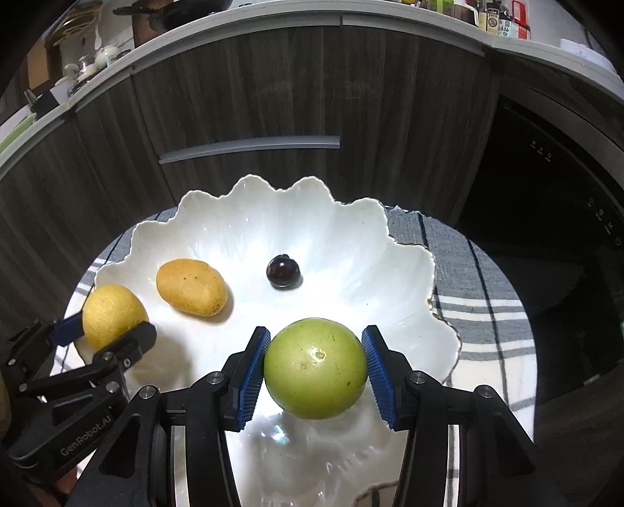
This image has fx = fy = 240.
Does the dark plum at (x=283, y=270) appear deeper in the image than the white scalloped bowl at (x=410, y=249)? yes
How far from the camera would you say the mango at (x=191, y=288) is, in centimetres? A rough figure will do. Around 18 centimetres.
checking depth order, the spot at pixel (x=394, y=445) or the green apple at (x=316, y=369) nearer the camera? The green apple at (x=316, y=369) is the nearer one.
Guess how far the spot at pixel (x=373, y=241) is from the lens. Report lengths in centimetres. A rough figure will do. Roughly 18 centimetres.
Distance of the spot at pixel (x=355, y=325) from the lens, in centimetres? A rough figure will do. Somewhere near 18 centimetres.
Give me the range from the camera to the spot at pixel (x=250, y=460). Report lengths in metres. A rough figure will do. The spot at pixel (x=250, y=460) sits about 0.12 metres away.
